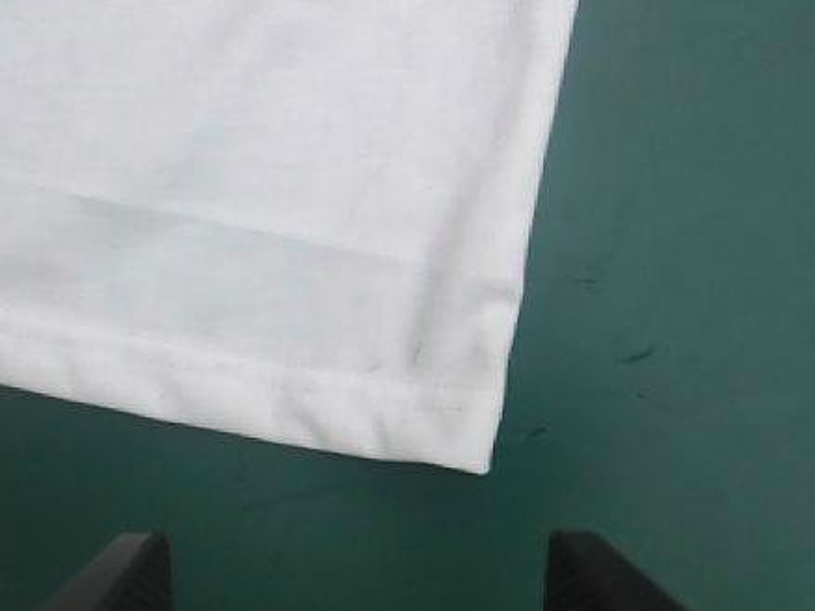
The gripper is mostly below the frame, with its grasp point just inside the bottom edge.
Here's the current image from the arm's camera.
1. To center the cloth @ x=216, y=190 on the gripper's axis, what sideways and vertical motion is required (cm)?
3.5 centimetres left / 2.8 centimetres up
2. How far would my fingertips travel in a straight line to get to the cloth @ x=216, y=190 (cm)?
approx 15.0 centimetres
